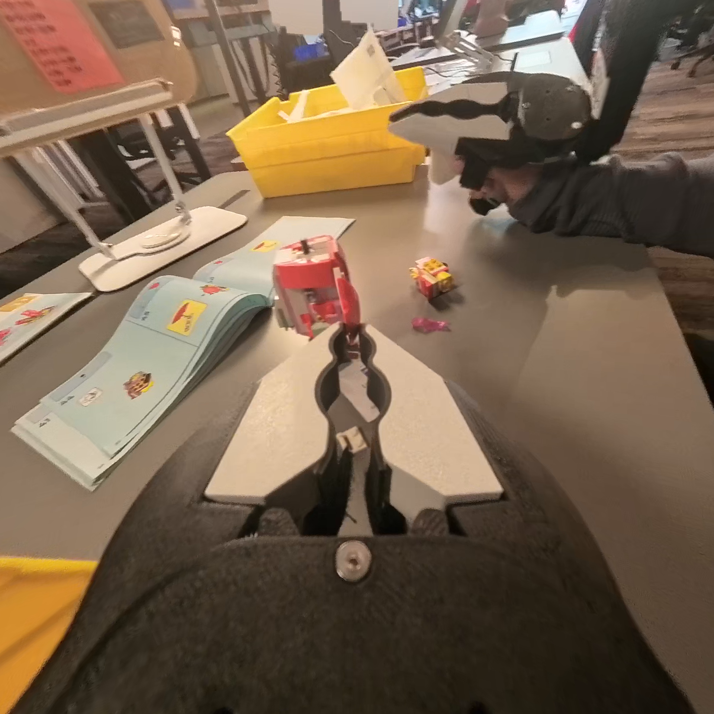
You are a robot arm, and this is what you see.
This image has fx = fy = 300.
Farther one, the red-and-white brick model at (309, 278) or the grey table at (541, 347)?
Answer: grey table
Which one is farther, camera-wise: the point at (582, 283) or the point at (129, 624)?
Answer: point at (582, 283)
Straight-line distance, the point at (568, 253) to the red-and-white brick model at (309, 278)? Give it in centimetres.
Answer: 25.5
